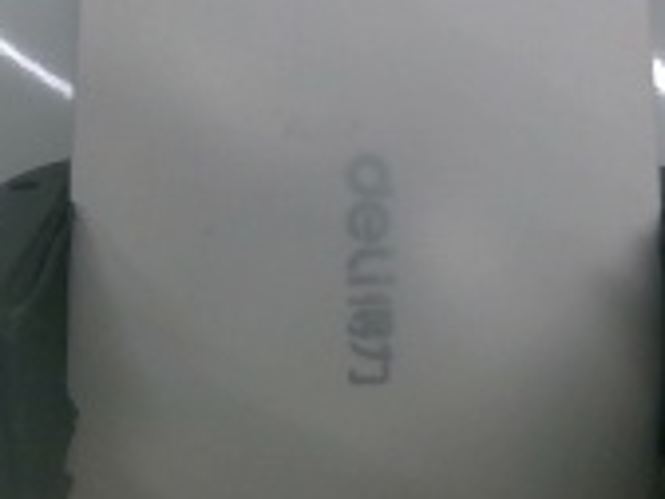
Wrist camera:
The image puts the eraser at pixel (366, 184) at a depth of 8 cm.
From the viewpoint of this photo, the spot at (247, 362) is 8 cm away.
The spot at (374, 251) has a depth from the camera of 8 cm.
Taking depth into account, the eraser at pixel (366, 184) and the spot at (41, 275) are 3 cm apart.
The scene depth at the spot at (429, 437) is 8 cm.
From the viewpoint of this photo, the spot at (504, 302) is 9 cm away.
